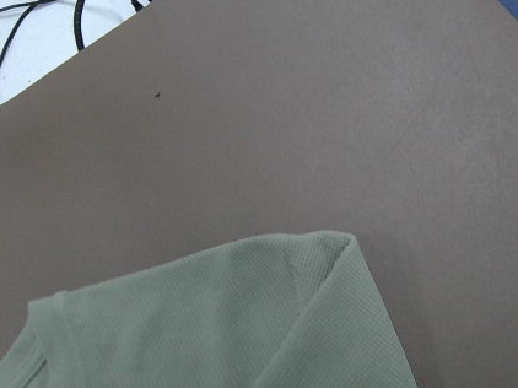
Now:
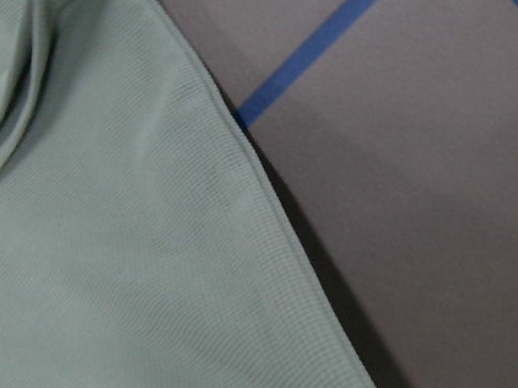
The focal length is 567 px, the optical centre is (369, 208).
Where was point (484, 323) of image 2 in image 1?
out of view
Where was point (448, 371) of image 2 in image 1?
out of view
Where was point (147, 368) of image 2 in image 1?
out of view
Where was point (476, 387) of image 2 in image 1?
out of view
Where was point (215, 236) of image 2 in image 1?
out of view
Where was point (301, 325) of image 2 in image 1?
out of view
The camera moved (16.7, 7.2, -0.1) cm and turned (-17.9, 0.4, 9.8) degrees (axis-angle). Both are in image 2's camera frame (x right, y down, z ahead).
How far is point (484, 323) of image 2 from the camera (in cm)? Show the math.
In image 1: out of view, so can't triangulate
Depth ≈ 22.7 cm
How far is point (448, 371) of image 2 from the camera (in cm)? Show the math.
In image 1: out of view, so can't triangulate
Depth ≈ 23.1 cm
